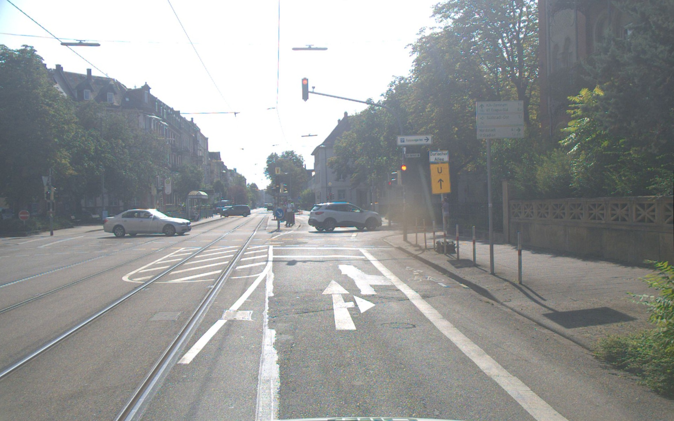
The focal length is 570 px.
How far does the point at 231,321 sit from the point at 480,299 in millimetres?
4382

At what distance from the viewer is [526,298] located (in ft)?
31.3

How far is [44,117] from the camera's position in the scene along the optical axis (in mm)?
43236

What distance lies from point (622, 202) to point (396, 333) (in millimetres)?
8381

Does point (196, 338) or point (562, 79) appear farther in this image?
point (562, 79)

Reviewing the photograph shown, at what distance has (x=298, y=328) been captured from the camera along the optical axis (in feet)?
23.9

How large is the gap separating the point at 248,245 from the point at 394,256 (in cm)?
729

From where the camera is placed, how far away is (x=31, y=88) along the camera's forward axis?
41.8m

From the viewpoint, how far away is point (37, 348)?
6.42 m

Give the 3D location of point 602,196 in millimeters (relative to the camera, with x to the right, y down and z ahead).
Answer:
(6232, -238, 13609)

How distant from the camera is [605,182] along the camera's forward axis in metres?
14.1

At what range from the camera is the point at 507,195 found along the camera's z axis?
743 inches

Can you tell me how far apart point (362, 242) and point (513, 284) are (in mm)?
13232

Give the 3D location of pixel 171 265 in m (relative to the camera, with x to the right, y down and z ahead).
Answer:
(-4.58, 1.49, 15.21)

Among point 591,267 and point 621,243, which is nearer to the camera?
point 591,267

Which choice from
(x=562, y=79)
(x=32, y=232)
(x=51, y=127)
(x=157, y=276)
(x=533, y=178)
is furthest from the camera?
(x=51, y=127)

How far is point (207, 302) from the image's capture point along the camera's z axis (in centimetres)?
912

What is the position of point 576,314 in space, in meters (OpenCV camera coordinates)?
(3.31, 1.45, 8.01)

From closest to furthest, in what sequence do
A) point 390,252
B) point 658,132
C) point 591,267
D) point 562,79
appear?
point 658,132, point 591,267, point 390,252, point 562,79

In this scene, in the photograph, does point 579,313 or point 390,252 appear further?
point 390,252

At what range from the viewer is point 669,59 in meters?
9.42

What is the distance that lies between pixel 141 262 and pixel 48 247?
12098 mm

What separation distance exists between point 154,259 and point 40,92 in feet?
106
